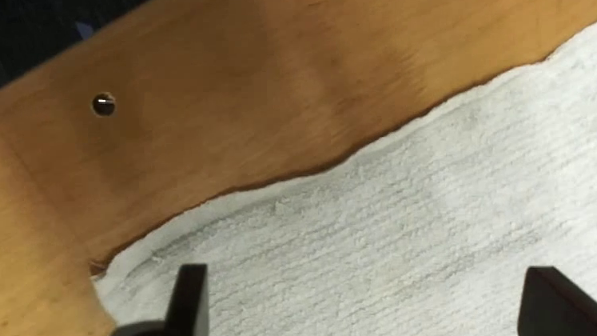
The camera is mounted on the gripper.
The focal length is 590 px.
the spot at [553, 218] or the spot at [60, 217] farther away: The spot at [553, 218]
the spot at [289, 238] or the spot at [77, 63] farther away: The spot at [289, 238]
the spot at [49, 96] or the spot at [450, 95] farther away: The spot at [450, 95]
the spot at [344, 27] depth value: 261 millimetres
Euclidean the spot at [60, 217]–the spot at [49, 96]: 51 millimetres
straight-line distance the spot at [77, 63] to the spot at [289, 238]: 121 millimetres
